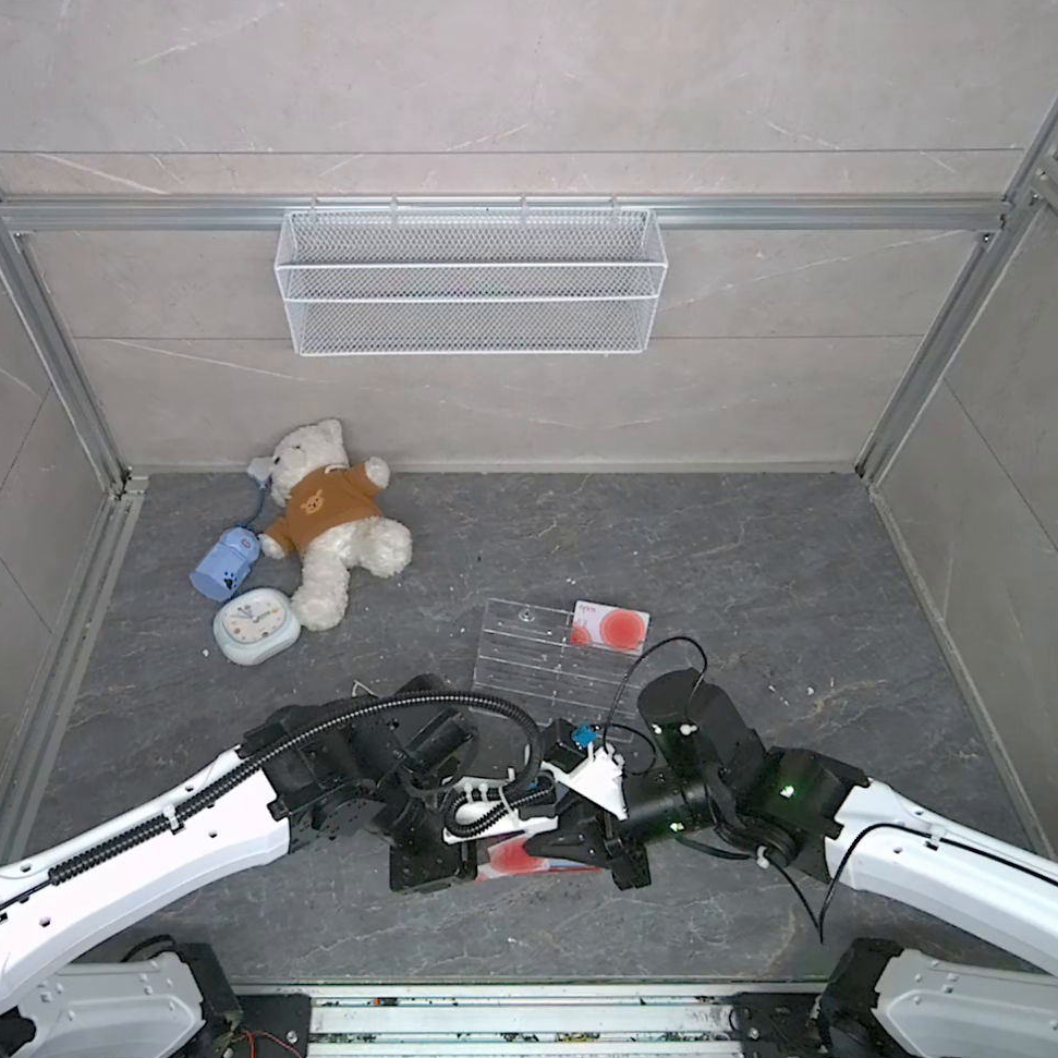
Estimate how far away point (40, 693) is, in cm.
104.6
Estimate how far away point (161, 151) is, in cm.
89.0
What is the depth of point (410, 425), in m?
1.197
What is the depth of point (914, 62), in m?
0.827
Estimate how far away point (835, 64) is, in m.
0.828
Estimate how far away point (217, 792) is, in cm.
48.5
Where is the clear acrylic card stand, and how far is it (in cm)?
(526, 644), 96.9 cm
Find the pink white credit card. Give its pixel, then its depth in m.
(593, 624), 0.944 m
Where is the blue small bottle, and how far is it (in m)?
(221, 572), 1.046 m
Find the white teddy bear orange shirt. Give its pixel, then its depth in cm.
(327, 521), 106.7 cm
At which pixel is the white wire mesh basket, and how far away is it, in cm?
(385, 291), 90.1 cm
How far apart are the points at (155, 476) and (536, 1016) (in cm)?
91.5
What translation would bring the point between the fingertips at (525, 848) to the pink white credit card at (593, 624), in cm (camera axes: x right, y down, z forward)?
10.0, -17.6, 23.1
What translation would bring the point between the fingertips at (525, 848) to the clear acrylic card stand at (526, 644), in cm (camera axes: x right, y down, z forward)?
2.3, -14.9, 25.7
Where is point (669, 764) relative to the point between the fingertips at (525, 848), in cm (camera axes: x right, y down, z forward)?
11.0, -9.6, -7.3
